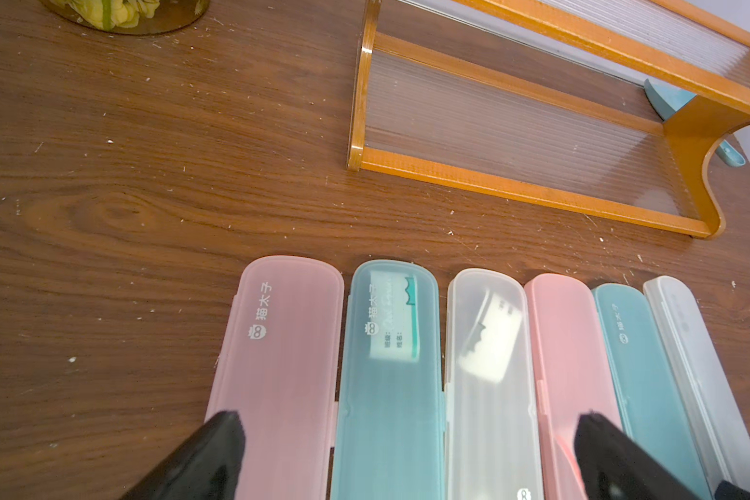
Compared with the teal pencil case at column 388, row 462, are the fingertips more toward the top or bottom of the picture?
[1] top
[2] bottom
1
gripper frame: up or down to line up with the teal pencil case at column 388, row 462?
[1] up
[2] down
2
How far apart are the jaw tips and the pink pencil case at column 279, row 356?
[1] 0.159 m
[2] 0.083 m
1
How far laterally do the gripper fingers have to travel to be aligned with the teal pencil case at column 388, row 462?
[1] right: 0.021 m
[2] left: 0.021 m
2
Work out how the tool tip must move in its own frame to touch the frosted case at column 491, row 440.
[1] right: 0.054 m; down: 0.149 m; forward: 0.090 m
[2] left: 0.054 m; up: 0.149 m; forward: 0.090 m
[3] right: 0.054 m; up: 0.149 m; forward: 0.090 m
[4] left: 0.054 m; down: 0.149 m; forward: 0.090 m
1
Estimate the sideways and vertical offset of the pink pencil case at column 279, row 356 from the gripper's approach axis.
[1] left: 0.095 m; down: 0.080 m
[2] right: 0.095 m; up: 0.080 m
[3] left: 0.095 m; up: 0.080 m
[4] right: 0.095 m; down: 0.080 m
1
